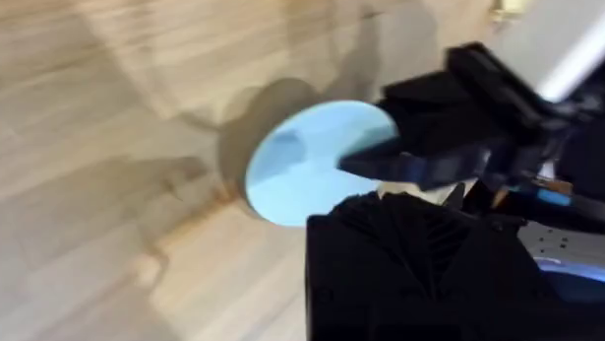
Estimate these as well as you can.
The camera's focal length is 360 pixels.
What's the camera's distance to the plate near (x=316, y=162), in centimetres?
I'd say 25.3 centimetres.

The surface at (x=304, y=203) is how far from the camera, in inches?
10.9 inches.

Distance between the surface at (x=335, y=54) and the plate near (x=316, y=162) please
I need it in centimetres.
Looks like 10.0 centimetres.

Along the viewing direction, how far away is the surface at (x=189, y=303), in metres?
Maybe 0.260 metres.

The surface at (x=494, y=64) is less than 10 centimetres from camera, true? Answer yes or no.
No

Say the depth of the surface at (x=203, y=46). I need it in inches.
The depth is 8.0 inches.

